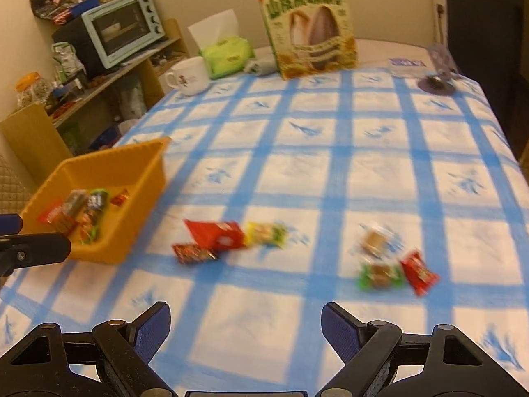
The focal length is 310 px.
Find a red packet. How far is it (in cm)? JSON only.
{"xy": [211, 236], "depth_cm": 31.2}
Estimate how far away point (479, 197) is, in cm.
29.5
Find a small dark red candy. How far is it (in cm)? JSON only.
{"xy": [416, 273], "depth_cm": 24.7}
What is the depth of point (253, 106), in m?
0.576
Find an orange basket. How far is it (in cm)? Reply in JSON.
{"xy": [111, 165], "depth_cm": 47.6}
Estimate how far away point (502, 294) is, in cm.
21.6
